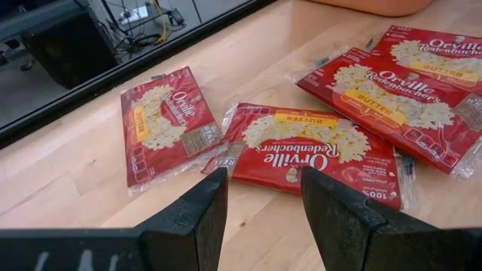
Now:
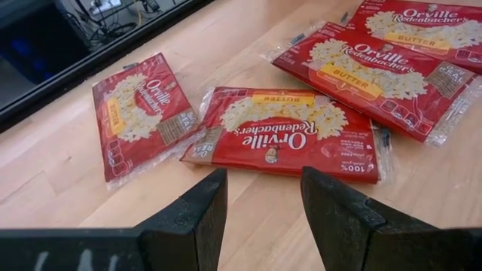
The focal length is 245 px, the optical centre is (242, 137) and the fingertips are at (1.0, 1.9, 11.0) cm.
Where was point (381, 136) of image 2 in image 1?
[404, 164]
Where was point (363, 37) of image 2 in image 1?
[388, 64]
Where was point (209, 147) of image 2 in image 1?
[231, 162]
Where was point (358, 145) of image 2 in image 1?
[381, 172]
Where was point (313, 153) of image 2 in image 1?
[334, 175]
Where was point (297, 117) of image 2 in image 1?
[320, 138]
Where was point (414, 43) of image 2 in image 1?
[440, 73]
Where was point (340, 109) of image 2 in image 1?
[363, 134]
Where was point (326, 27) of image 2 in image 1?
[351, 52]
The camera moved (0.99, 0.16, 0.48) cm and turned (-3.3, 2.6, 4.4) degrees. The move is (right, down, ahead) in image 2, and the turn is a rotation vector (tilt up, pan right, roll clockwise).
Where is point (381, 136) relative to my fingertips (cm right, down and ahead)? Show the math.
Match in image 1: (404, 164)
Lens distortion: small
Corrected for the turn = (404, 164) rotated by (3.3, -2.6, -4.4) degrees = (389, 138)
Shift in x = 389 − 381 = 8 px, too small to triangulate
Depth by eye ≈ 20.3 cm
Right of the camera = (x − centre x) × depth ÷ focal length = (381 − 242) × 20.3 ÷ 245 = 11.5 cm
Down from the camera = (y − centre y) × depth ÷ focal length = (136 − 137) × 20.3 ÷ 245 = -0.1 cm
Offset = (right, down, depth) − fingertips = (11.5, -0.1, 20.3) − (1.0, 1.9, 11.0) = (10.5, -2.0, 9.3) cm
If I closed now, would that point be between the fingertips? no
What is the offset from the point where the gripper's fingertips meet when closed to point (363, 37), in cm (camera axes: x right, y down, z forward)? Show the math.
Match in image 1: (388, 64)
Lens distortion: small
Corrected for the turn = (388, 64) rotated by (3.3, -2.6, -4.4) degrees = (370, 40)
Shift in x = 370 − 363 = 7 px, too small to triangulate
Depth by eye ≈ 27.3 cm
Right of the camera ≈ 13.6 cm
Down from the camera ≈ -11.4 cm
Offset = (right, down, depth) − fingertips = (13.6, -11.4, 27.3) − (1.0, 1.9, 11.0) = (12.6, -13.3, 16.3) cm
If I closed now, would that point be between the fingertips? no
